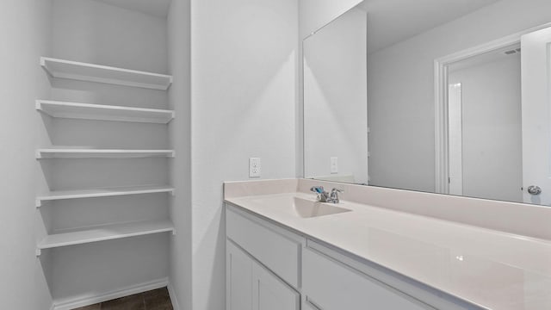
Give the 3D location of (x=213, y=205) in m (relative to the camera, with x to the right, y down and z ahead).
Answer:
(-0.37, 0.30, 1.57)

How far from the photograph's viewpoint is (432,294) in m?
0.53

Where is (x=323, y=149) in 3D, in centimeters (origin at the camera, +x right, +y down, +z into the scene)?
(31, -4, 171)

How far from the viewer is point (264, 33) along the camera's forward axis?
1.75m

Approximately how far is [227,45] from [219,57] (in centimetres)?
10

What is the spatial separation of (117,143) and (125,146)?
0.06 m

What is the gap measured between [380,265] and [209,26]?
5.02ft

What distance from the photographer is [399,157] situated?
4.20 feet

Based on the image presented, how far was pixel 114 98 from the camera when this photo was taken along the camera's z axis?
2.26m

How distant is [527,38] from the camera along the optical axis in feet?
2.84

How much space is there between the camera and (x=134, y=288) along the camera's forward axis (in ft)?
7.46

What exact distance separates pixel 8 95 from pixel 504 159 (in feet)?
7.11

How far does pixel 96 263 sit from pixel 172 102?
57.8 inches

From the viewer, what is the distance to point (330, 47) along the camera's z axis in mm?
1654

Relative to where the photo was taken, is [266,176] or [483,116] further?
[266,176]

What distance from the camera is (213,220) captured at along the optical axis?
158cm

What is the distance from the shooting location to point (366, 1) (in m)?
1.39

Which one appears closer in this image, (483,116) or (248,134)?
(483,116)

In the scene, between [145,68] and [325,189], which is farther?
[145,68]

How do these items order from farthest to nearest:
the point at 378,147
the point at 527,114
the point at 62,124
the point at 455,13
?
the point at 62,124 > the point at 378,147 > the point at 455,13 > the point at 527,114

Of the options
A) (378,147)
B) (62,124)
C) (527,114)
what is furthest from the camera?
(62,124)

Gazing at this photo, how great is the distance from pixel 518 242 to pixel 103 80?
2.73 m

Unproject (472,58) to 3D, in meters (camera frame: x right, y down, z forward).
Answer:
(0.74, -0.36, 1.00)
